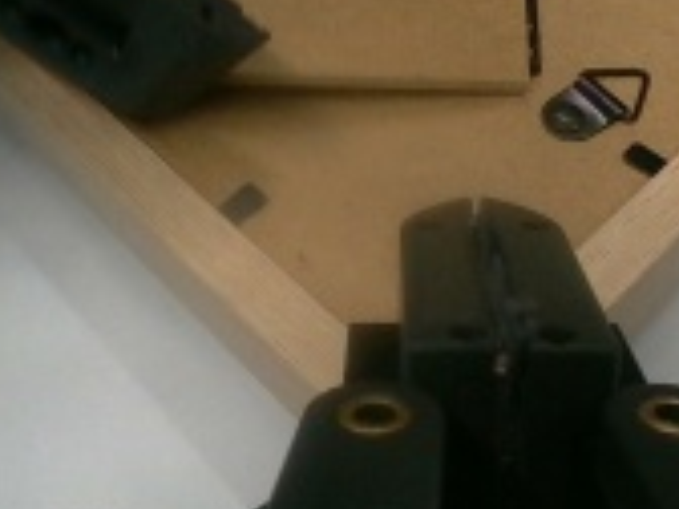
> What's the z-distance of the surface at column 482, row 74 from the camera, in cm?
It's 14 centimetres away.
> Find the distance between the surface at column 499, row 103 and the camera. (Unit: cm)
It's roughly 14 centimetres from the lens.
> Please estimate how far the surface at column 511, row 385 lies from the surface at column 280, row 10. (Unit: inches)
About 4 inches.
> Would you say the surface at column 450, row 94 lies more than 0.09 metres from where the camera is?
Yes
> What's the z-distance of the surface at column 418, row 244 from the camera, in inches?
3 inches from the camera.
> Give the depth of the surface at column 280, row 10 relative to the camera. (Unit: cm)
It's roughly 15 centimetres from the lens.
